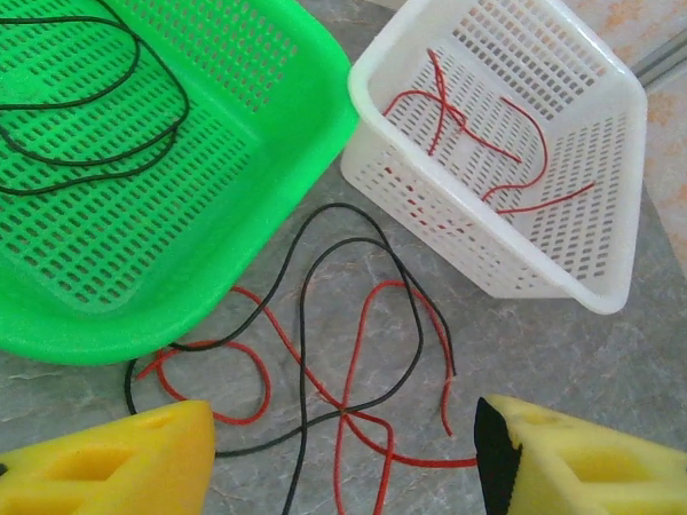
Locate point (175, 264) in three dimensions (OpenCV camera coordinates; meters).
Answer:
(-0.109, 0.005, 0.291)

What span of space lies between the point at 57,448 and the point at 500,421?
7.4 centimetres

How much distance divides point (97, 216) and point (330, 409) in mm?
199

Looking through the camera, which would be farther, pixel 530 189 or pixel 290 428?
pixel 530 189

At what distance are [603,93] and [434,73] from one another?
19.8 cm

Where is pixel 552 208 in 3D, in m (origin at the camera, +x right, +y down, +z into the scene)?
(0.214, -0.050, 0.463)

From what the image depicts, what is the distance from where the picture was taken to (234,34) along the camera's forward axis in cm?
32.1

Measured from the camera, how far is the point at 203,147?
13.21 inches

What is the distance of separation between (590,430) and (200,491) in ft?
0.238

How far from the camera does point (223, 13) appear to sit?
31.2 cm

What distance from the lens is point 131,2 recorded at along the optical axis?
1.089 ft

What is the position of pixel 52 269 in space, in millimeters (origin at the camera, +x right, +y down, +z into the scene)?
(-171, 7, 259)

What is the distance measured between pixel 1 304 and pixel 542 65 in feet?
1.847

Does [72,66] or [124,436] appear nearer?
[124,436]

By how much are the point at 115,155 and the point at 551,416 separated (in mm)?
309

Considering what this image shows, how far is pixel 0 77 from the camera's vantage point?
285 millimetres

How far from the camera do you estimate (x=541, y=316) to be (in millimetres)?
447

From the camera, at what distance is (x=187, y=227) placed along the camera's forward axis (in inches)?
12.11

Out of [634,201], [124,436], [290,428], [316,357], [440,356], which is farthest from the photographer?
[634,201]

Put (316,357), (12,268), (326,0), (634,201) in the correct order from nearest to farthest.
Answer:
(12,268) < (316,357) < (634,201) < (326,0)

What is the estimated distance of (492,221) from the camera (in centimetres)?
30.0

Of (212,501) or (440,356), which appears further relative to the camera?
(440,356)

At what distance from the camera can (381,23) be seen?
1.669ft
